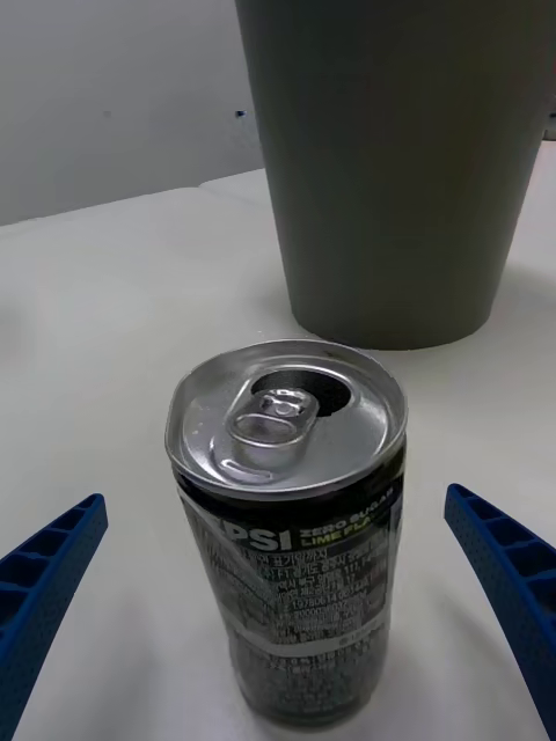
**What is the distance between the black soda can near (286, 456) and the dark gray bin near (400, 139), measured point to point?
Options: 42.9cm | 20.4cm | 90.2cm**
20.4cm

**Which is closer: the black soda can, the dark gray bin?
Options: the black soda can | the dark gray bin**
the black soda can

